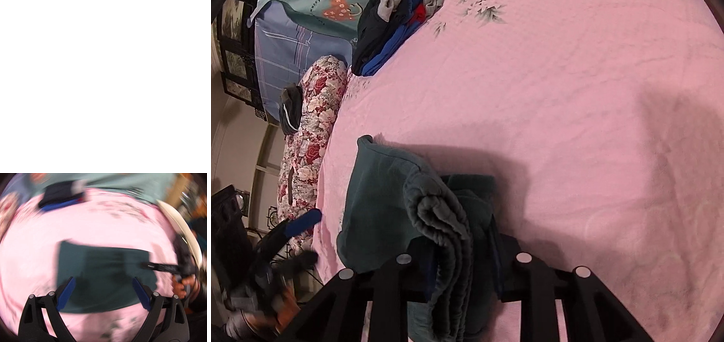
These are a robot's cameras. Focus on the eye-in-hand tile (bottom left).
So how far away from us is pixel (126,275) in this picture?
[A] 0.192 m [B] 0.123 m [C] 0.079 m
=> [A]
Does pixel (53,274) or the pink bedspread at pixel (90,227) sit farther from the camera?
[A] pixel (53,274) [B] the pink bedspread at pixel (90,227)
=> [B]
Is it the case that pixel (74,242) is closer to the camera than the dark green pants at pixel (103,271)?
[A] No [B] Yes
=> [A]
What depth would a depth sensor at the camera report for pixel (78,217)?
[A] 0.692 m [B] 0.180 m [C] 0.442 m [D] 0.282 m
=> [D]
